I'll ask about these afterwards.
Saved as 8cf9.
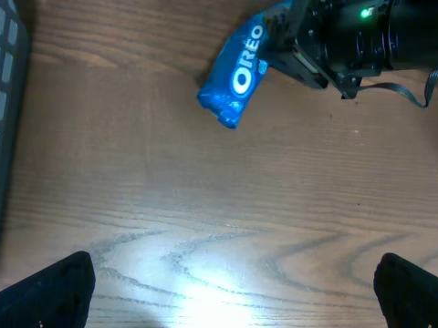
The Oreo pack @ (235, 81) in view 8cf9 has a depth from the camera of thirty-one centimetres.
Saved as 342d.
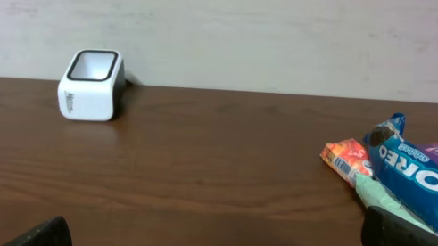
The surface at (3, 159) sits thirty-eight centimetres from the camera.
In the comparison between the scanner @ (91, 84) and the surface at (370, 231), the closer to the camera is the surface at (370, 231).
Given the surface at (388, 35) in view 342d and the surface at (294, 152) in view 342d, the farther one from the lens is the surface at (388, 35) in view 342d.
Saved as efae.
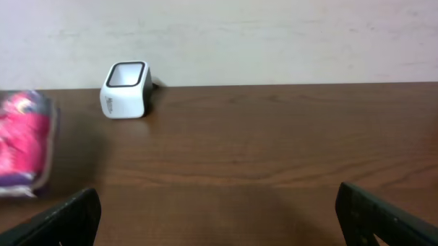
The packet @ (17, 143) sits twenty-five centimetres from the camera.
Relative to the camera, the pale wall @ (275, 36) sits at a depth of fifty-three centimetres.
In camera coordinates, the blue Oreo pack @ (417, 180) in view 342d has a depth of thirty centimetres.
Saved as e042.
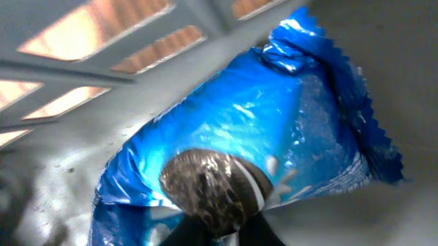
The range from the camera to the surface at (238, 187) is seven centimetres.
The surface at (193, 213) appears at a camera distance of seven centimetres.
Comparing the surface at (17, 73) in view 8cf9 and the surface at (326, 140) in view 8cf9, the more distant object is the surface at (326, 140) in view 8cf9.
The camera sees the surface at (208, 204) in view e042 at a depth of seven centimetres.
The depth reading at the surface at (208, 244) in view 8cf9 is thirty-five centimetres.
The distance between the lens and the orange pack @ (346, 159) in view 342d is thirty-eight centimetres.
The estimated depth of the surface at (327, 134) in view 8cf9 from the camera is thirty-six centimetres.
